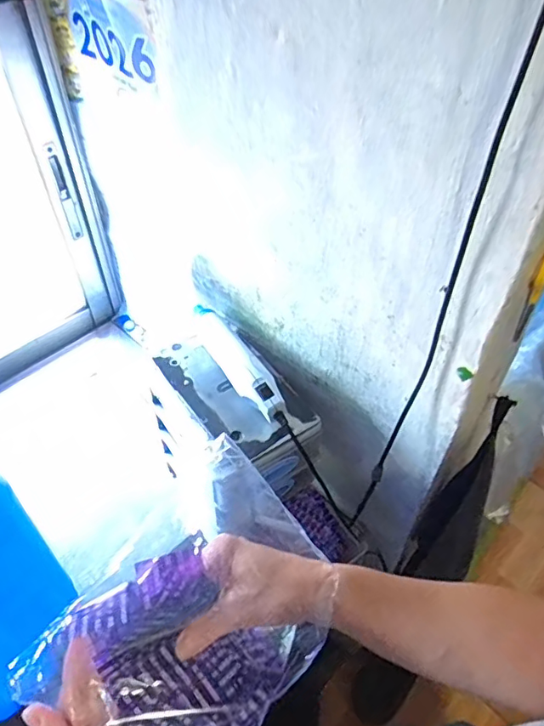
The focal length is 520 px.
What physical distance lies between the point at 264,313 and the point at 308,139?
25.8cm

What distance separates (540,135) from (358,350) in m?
0.303

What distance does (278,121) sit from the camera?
48.7 centimetres

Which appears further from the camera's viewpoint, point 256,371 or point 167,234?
point 167,234

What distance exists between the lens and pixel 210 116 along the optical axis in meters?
0.567

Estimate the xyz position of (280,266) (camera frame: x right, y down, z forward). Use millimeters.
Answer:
(10, -113, 609)

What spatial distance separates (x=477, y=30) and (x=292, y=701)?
4.581ft

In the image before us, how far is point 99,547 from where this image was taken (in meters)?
0.806

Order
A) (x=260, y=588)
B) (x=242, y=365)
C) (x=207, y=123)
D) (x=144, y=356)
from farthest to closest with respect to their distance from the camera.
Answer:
(x=144, y=356) > (x=242, y=365) > (x=207, y=123) > (x=260, y=588)

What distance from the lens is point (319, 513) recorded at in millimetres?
714

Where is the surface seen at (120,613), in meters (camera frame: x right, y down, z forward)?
(-0.107, 0.176, 0.366)

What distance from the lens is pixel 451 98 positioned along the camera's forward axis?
360 mm

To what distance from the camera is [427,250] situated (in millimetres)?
445

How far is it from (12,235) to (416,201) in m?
0.800

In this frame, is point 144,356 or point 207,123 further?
point 144,356

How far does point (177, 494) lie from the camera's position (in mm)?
839

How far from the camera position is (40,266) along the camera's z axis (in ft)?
3.348

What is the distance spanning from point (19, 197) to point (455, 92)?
80.6cm

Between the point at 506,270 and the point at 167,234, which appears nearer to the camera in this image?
the point at 506,270

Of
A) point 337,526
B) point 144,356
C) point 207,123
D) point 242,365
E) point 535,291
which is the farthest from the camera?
point 144,356

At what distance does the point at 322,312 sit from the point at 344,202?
0.484 feet

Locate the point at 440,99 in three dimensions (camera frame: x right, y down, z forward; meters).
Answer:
(0.119, -0.185, 0.366)

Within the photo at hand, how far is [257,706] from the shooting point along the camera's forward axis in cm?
39.7
